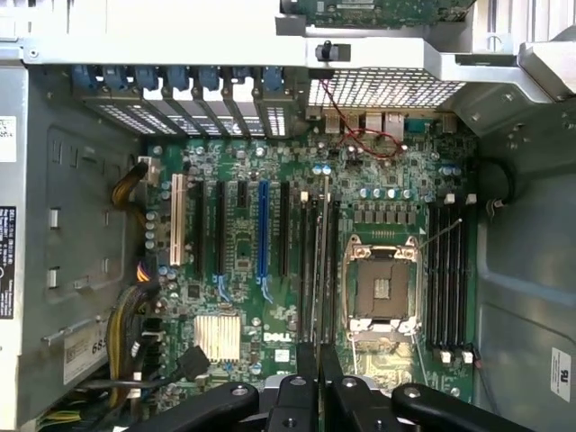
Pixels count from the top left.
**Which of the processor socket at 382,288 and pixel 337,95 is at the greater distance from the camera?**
The processor socket at 382,288 is the farther one.

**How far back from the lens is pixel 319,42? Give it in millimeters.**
Approximately 195 millimeters.

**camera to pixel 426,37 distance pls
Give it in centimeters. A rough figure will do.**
Pixel 426,37 sits about 35 centimeters away.

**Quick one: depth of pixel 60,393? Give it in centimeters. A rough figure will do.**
24 centimeters or so.

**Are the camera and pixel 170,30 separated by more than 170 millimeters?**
yep

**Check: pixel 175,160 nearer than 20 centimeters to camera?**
nope

